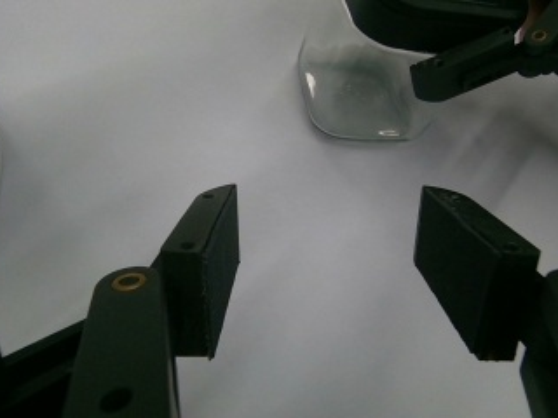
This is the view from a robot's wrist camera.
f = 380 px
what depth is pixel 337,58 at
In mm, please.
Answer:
Approximately 241 mm.
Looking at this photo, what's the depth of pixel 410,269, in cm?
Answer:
Approximately 18.8 cm.
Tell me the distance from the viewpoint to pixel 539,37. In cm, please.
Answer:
Approximately 16.3 cm.
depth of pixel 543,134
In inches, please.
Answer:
Approximately 10.4 in.
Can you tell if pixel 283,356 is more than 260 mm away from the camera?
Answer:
No.
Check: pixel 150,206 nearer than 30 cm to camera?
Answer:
Yes.
